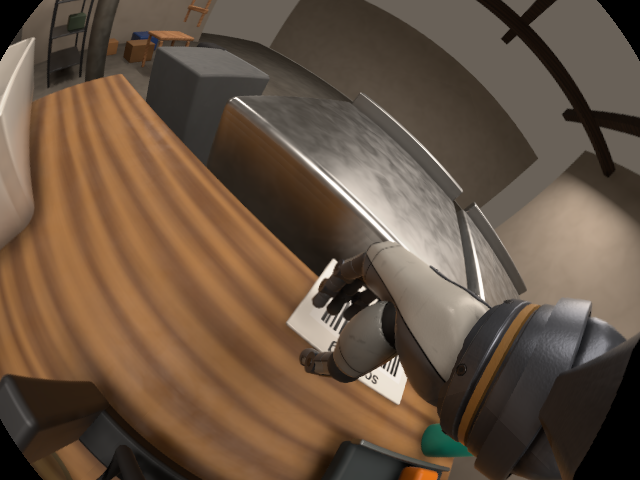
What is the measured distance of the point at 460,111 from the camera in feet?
14.828

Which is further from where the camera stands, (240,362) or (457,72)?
(457,72)

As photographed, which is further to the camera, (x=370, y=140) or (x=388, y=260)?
(x=370, y=140)

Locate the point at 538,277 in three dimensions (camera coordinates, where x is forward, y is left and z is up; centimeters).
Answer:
(159.3, -246.2, -42.3)

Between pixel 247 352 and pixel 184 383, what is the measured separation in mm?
77

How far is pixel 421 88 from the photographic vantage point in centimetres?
469.6

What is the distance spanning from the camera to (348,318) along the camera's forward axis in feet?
0.654

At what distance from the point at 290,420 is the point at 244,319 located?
12.7 centimetres

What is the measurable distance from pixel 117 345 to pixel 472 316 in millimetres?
267

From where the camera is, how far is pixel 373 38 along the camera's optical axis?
437.8 cm

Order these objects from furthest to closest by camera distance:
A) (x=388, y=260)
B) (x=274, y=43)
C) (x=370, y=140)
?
(x=274, y=43) → (x=370, y=140) → (x=388, y=260)

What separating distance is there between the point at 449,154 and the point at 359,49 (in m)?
4.113

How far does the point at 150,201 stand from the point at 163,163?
0.080 metres

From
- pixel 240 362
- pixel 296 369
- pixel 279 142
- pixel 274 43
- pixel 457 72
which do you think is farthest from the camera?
pixel 274 43

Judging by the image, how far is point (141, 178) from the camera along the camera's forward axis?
0.233m

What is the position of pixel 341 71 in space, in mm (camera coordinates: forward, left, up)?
(5363, -657, 5145)

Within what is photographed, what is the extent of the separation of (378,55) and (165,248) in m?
7.174

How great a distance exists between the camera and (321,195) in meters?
0.361

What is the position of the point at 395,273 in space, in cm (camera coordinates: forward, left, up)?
(10.2, -3.6, -1.6)

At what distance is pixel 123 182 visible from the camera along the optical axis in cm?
21.2

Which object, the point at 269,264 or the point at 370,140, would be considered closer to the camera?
the point at 269,264

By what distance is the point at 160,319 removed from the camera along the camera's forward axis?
0.172 m

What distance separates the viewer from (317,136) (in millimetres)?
415
